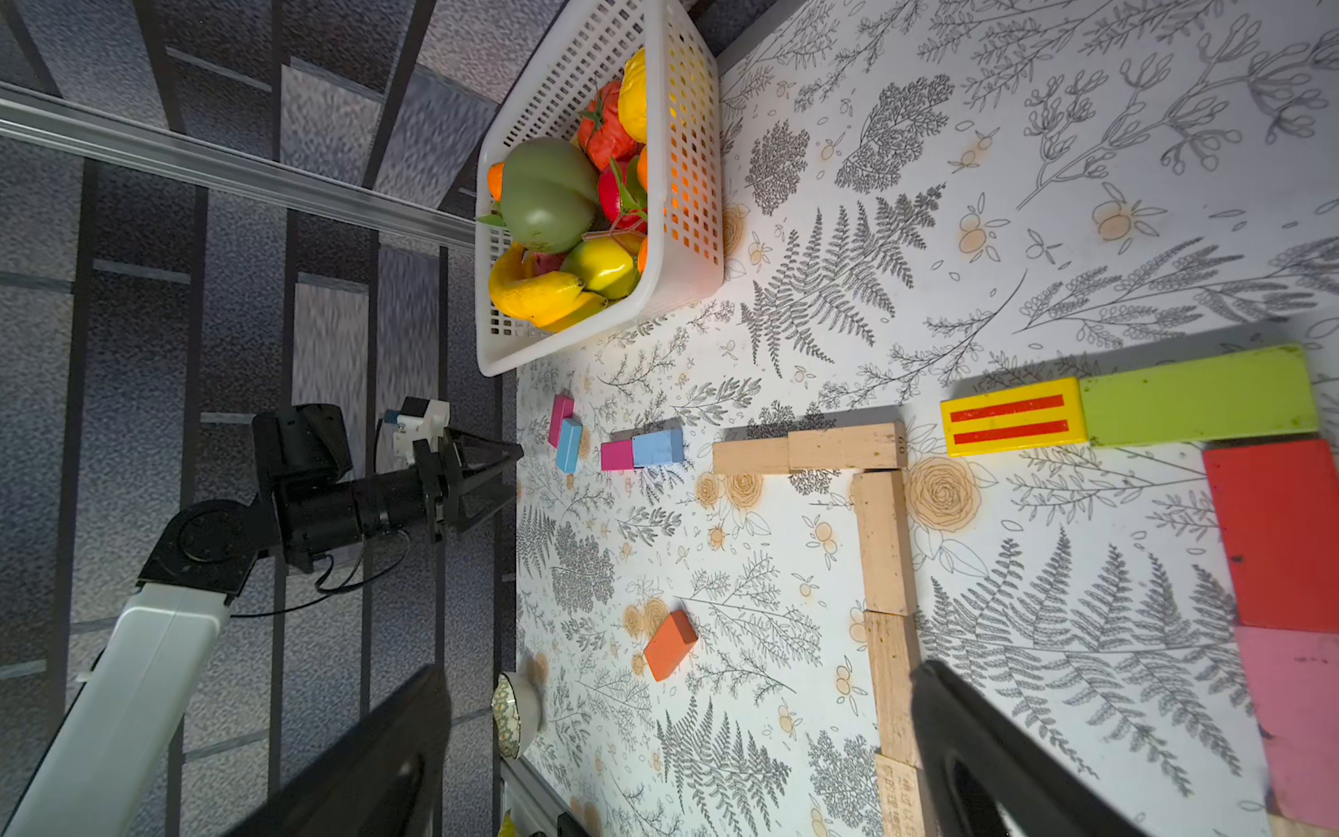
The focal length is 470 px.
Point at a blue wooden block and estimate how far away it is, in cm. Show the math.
Location: (569, 440)
Opposite edges: (564, 472), (573, 419)
Span in the image = √((573 − 564)² + (472 − 419)²) = 54 px
Actual span ≈ 6.4 cm
Depth = focal length × actual span / span in the image = 470 × 6.4 / 54 = 55.7 cm
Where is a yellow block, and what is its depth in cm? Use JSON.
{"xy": [1025, 416], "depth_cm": 22.4}
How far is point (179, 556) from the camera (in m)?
0.359
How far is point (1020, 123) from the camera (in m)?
0.241
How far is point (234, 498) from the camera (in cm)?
56.9
